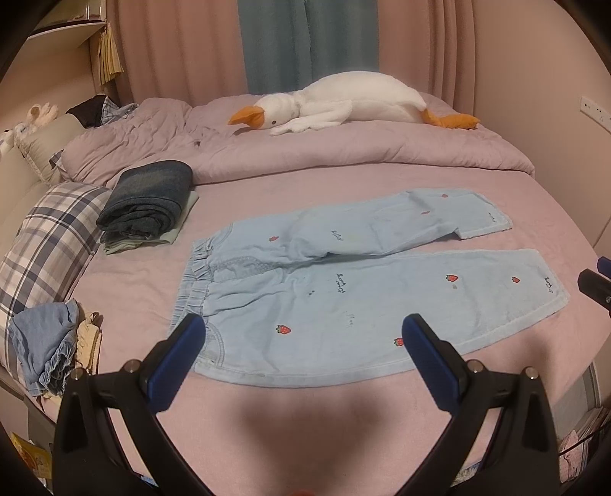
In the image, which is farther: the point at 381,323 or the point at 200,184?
the point at 200,184

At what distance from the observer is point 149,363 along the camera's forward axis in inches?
2.50

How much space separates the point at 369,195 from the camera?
0.496 metres

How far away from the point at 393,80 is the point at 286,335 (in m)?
0.888

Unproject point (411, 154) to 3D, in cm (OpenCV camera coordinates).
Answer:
(29.1, -26.6, 57.4)

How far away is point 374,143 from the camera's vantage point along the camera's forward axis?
22.54 inches

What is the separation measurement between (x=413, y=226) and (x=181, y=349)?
0.417 meters

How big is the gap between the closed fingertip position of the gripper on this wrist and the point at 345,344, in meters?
0.168

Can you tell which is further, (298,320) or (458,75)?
(458,75)

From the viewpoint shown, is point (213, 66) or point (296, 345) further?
point (213, 66)

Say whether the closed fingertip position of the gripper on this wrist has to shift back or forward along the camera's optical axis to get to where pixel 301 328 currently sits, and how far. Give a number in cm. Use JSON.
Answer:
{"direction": "forward", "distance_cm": 15.8}

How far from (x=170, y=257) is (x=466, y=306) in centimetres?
52.0

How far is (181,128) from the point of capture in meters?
0.854

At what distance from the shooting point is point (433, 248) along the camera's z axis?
14.64 inches

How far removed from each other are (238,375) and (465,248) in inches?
16.67

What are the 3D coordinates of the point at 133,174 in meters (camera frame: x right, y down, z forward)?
(-0.428, -0.184, 0.443)

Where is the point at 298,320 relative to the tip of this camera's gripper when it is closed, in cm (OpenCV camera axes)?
(-1.1, 5.9, 16.7)

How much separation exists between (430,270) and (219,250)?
35.4 centimetres

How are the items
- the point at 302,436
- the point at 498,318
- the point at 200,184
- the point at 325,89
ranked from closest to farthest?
the point at 302,436, the point at 498,318, the point at 200,184, the point at 325,89

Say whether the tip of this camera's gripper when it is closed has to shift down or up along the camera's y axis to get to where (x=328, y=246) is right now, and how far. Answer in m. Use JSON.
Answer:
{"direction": "up", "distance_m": 0.039}

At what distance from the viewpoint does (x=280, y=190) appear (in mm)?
535

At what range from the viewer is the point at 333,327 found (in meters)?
0.286

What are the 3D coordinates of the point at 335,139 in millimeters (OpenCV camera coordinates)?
(75, -293, 580)

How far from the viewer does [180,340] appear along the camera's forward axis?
3.20 inches

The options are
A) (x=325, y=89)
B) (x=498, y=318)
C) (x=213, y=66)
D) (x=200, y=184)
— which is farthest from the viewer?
(x=213, y=66)

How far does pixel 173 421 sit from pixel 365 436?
0.227m

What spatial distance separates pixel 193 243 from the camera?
1.401 ft
